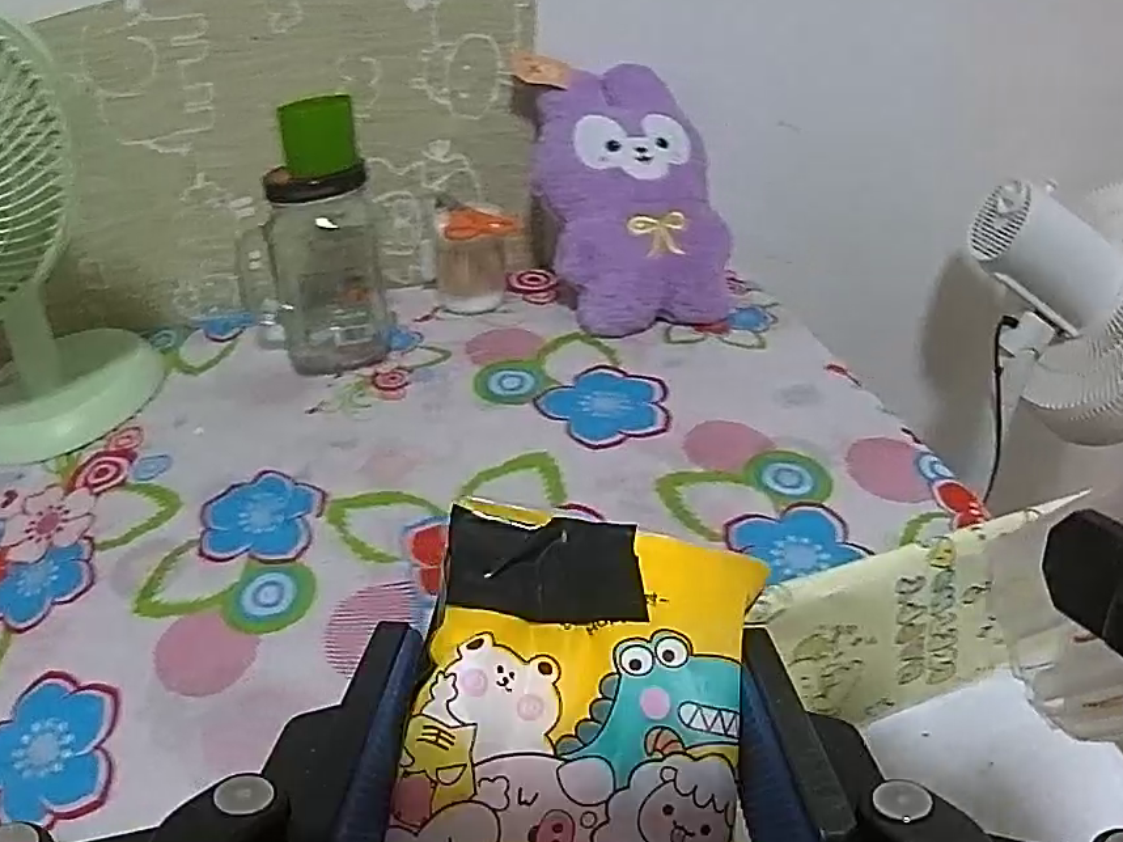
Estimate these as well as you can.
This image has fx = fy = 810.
direction to move the flower-print cloth at x=244, y=570 to reach the yellow cartoon-animal pouch, left or right: right
the flower-print cloth at x=244, y=570 is the destination; in depth from the camera, the purple plush rabbit goes closer
Horizontally in the image, the flower-print cloth at x=244, y=570 is, relative to the small orange-lidded bottle, to the left.
To get the purple plush rabbit at x=636, y=210 to the position of the small orange-lidded bottle at x=473, y=262, move it in camera terms 0.122 m to the left, 0.031 m down and 0.036 m forward.
